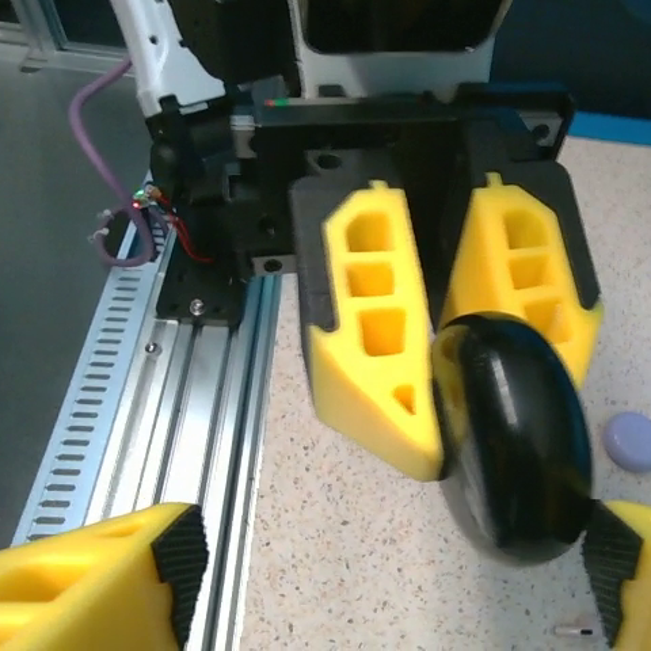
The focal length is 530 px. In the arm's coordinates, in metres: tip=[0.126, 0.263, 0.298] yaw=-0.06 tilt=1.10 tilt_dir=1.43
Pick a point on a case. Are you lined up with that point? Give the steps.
Case: pixel (516, 441)
Going straight down, the gripper lands: below the image
Gap right in the image ≈ 0.017 m
Gap up in the image ≈ 0.010 m
Image right, in the arm's axes = (cos(yaw), sin(yaw)) = (cos(-0.06), sin(-0.06)) = (0.998, -0.060)
Image up, in the arm's axes = (-sin(yaw), cos(yaw)) = (0.060, 0.998)
Move = gap right * image right + gap up * image up = 0.017 * (0.998, -0.060) + 0.010 * (0.060, 0.998) = (0.018, 0.009) m
Target = tip + move = (0.126, 0.263) + (0.018, 0.009) = (0.144, 0.272) m
Distance to move = sqrt(0.018^2 + 0.009^2) = 0.02012 m
Lined up (within 0.02 m)? 0.02012 >= 0.02, so no
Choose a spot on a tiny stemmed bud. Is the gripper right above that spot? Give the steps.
Tiny stemmed bud: pixel (573, 631)
Going straight down, the gripper lands: below the image
Gap right in the image ≈ 0.167 m
Gap up in the image ≈ 0.019 m
Image right, in the arm's axes = (cos(yaw), sin(yaw)) = (cos(-0.06), sin(-0.06)) = (0.998, -0.060)
Image up, in the arm's axes = (-sin(yaw), cos(yaw)) = (0.060, 0.998)
Move = gap right * image right + gap up * image up = 0.167 * (0.998, -0.060) + 0.019 * (0.060, 0.998) = (0.168, 0.009) m
Target = tip + move = (0.126, 0.263) + (0.168, 0.009) = (0.294, 0.272) m
Distance to move = sqrt(0.168^2 + 0.009^2) = 0.168 m
Lined up (within 0.02 m)? 0.168 >= 0.02, so no
